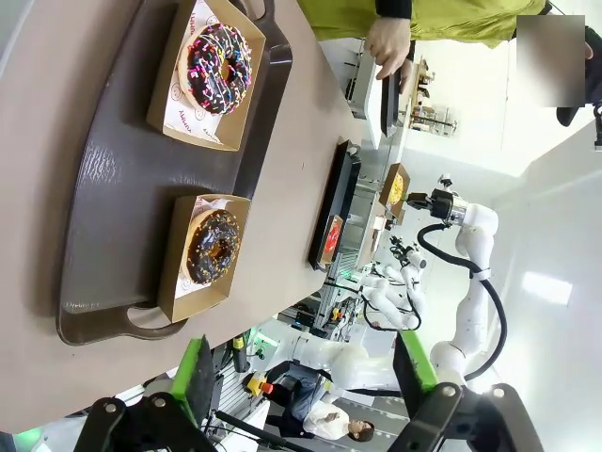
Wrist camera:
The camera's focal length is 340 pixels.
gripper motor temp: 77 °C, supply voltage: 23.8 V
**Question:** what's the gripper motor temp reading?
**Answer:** 77 °C

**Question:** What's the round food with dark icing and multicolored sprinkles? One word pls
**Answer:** Donut

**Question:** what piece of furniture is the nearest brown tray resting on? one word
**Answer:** Table

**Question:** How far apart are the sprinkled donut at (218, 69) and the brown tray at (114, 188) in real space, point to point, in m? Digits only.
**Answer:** 0.15

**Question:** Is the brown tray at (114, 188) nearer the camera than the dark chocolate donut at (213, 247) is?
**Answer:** yes

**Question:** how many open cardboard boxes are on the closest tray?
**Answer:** There are two boxes on it.

